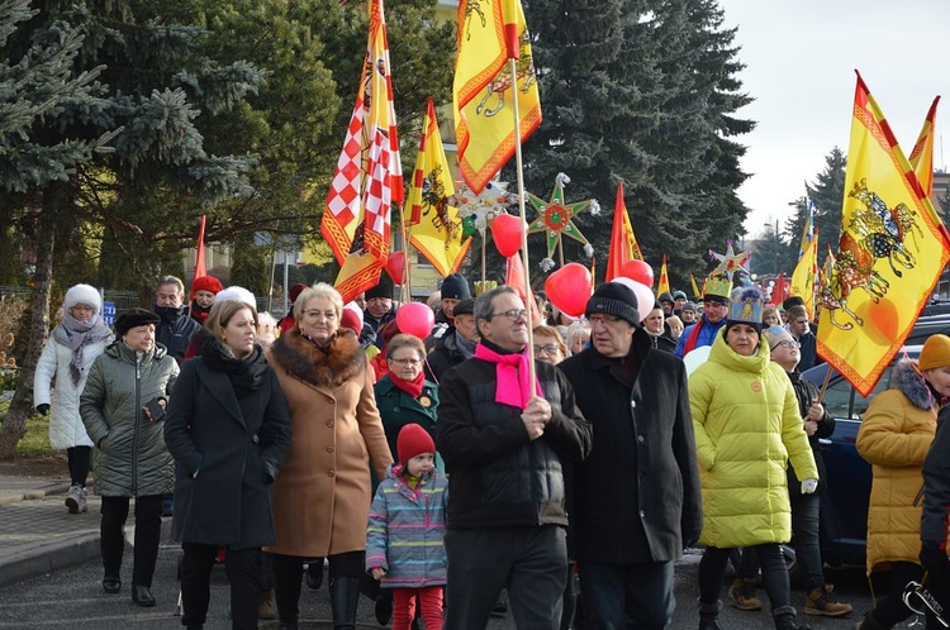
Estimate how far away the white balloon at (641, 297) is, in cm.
669.5
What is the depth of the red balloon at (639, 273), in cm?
997.7
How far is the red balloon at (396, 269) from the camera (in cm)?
1123.4
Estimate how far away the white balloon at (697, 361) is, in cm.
844.5
